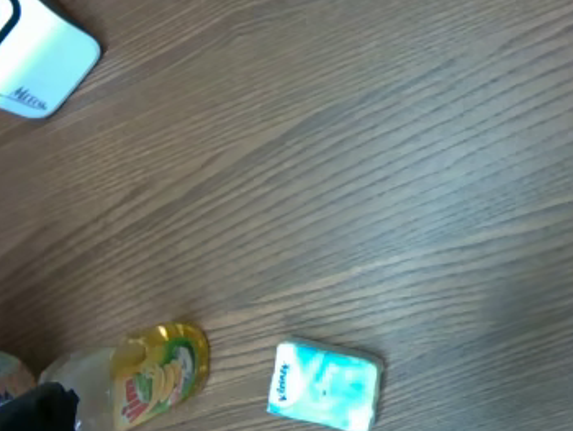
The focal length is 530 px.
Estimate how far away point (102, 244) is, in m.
0.44
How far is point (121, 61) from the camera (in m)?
0.44
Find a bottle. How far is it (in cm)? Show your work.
Location: (131, 379)
Edge pixels: (118, 344), (142, 421)
Span in the image = sqrt((142 - 118)^2 + (421 - 344)^2) = 81 px
True span ≈ 5.1 cm
Distance = focal length * true span / span in the image = 530 * 5.1 / 81 = 33.4 cm
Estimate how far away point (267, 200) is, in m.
0.41
